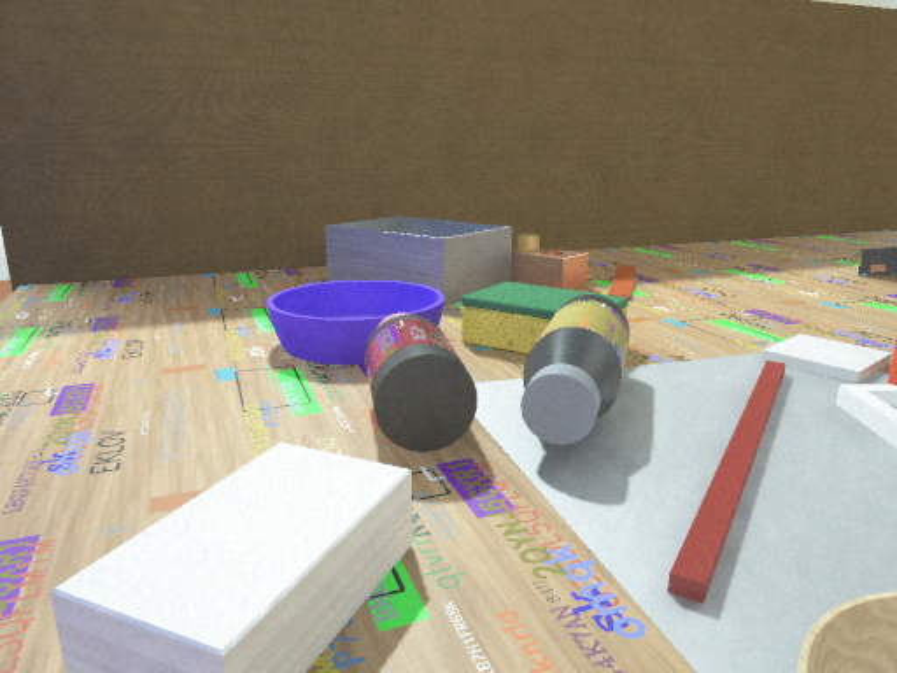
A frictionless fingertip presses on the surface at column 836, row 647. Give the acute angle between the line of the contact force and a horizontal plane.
16 degrees.

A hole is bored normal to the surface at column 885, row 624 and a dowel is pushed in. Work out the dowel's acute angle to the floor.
13 degrees.

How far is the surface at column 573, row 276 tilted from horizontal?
90 degrees.

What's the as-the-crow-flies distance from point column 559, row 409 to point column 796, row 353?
7.9 inches.

